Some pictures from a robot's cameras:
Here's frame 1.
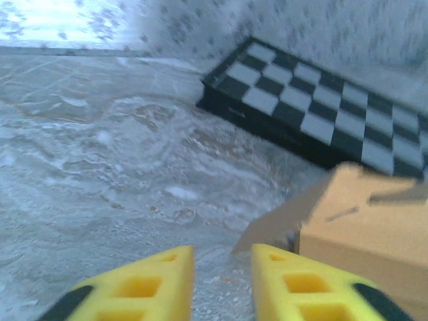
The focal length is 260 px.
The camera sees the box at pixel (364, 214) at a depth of 122 millimeters.
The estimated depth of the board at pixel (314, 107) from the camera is 354 millimeters.
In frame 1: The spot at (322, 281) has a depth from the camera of 67 millimeters.
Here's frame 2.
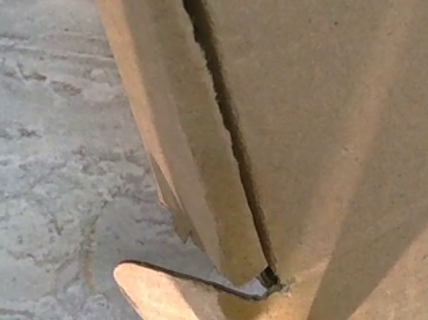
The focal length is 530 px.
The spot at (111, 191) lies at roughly 112 millimeters from the camera.
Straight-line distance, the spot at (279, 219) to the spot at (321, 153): 13 millimeters.
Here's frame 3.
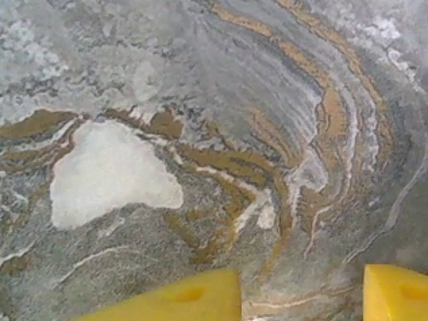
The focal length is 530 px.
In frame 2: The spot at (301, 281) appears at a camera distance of 91 millimeters.
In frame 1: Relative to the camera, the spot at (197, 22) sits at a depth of 428 millimeters.
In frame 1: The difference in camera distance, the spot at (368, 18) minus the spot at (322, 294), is 479 millimeters.
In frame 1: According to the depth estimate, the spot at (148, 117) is 330 millimeters from the camera.
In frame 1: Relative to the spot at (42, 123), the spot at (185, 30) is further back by 143 millimeters.
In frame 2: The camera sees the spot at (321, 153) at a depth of 85 millimeters.
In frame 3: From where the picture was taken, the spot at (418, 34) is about 100 millimeters away.
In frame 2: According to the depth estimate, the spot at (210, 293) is 90 millimeters from the camera.
